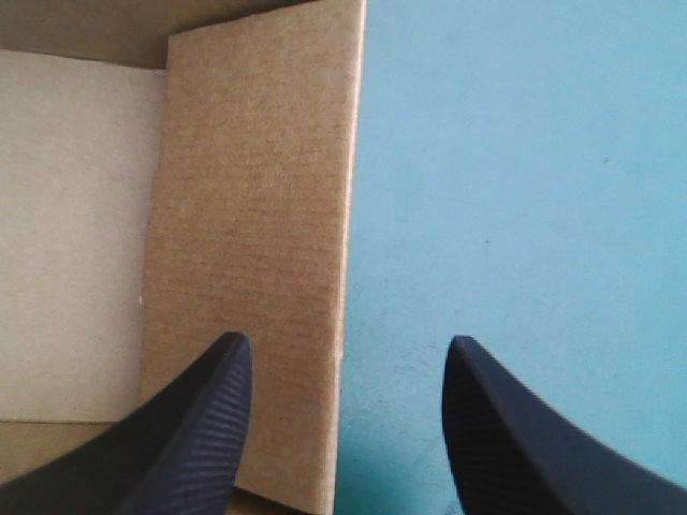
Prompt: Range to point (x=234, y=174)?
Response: 19.9 cm

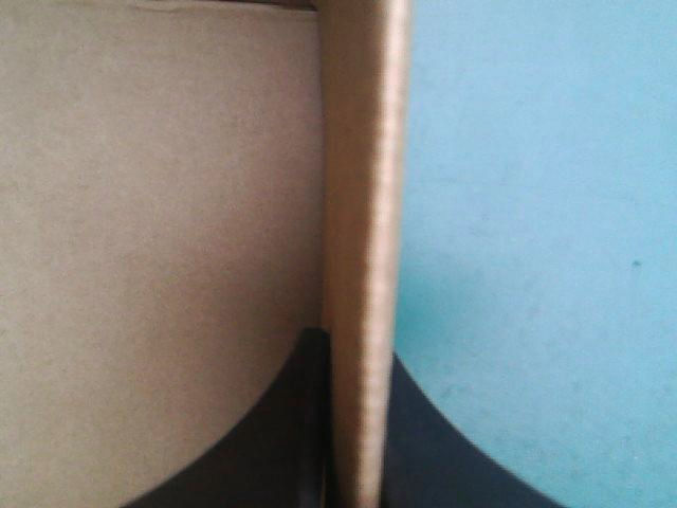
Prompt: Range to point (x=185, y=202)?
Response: 13.5 cm

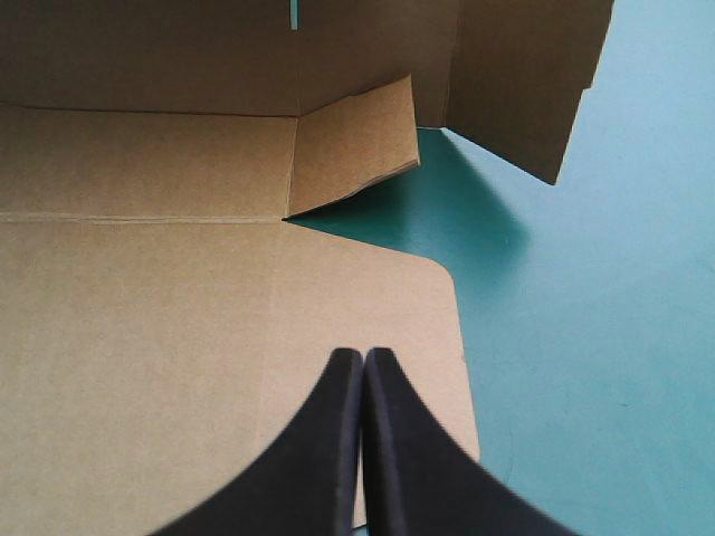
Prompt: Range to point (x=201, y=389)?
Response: 25.5 cm

